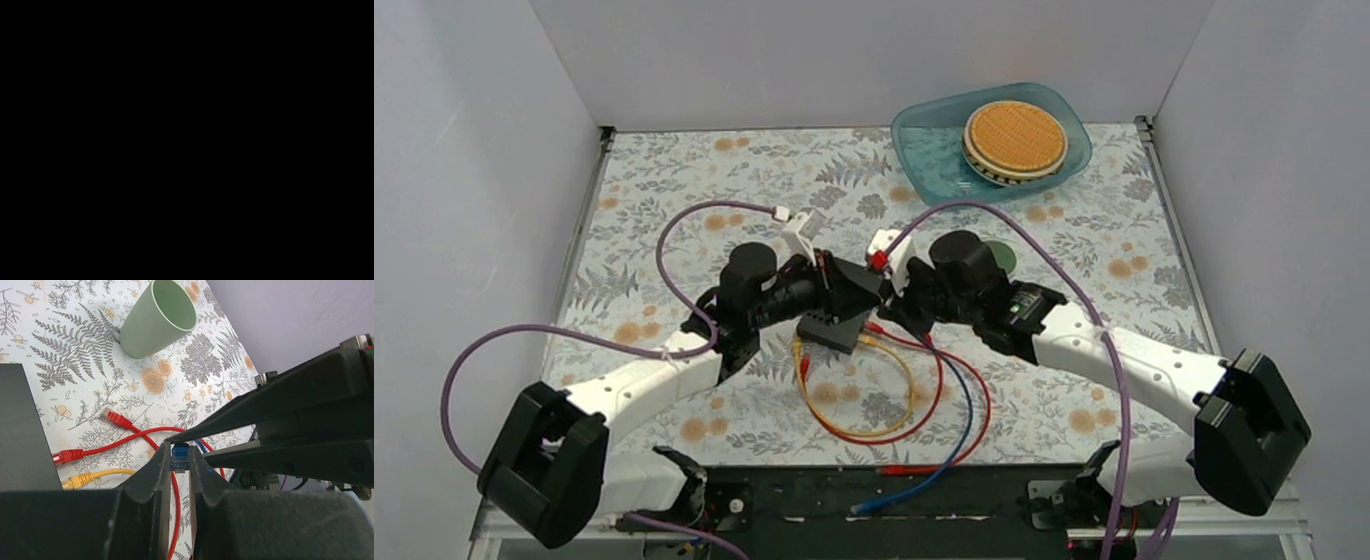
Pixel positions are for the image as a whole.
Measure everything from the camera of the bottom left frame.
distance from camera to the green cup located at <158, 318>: 27.3 centimetres
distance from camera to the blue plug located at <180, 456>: 15.7 centimetres
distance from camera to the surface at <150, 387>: 36.7 centimetres
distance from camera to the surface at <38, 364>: 25.9 centimetres
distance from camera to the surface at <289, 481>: 58.7 centimetres
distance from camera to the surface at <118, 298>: 37.1 centimetres
